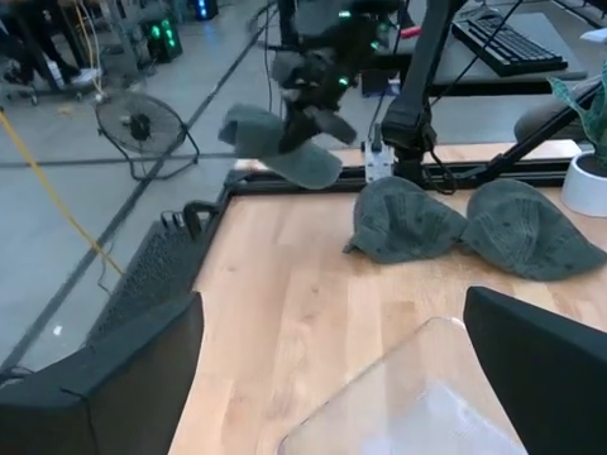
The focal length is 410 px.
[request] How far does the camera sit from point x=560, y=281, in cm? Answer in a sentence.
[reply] Measured from the camera, point x=560, y=281 is 59.9 centimeters away.
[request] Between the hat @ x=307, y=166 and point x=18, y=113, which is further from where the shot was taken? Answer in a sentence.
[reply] Comparing the hat @ x=307, y=166 and point x=18, y=113, the more distant object is point x=18, y=113.
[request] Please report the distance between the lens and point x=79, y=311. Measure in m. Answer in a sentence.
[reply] From the viewpoint of this photo, point x=79, y=311 is 1.872 meters away.
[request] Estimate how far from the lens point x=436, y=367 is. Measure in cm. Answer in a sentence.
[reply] Measured from the camera, point x=436, y=367 is 51.1 centimeters away.
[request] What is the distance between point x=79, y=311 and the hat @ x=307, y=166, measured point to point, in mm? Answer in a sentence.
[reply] A string stretched from point x=79, y=311 to the hat @ x=307, y=166 would measure 1722 millimeters.
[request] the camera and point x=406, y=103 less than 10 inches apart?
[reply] No.
